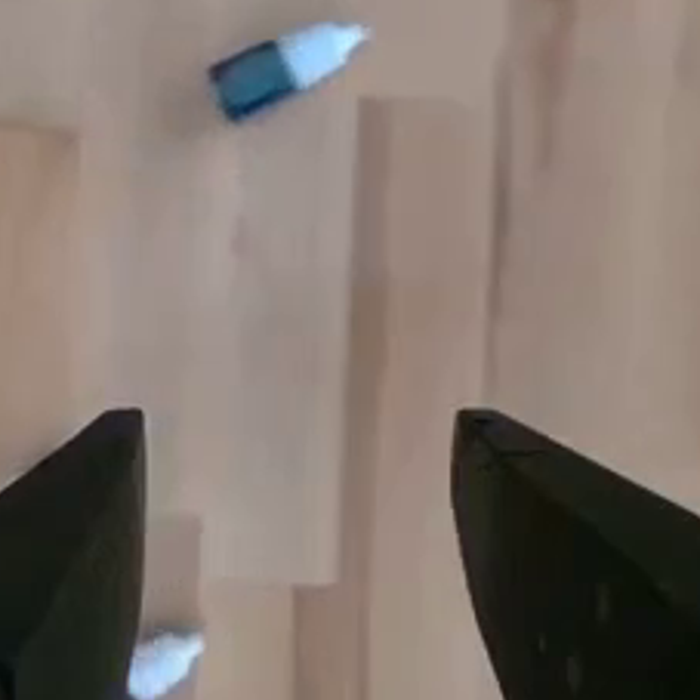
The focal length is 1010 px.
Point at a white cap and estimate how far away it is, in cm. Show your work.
Position in the image: (322, 50)
Endpoints: (287, 66), (364, 28)
Apparent size = √((364 − 287)² + (66 − 28)²) = 86 px
Physical size ≈ 2.7 cm
Depth = focal length × physical size / apparent size = 1010 × 2.7 / 86 = 31.7 cm
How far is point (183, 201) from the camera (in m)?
0.32
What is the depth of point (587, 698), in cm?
8.2
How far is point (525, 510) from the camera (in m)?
0.09
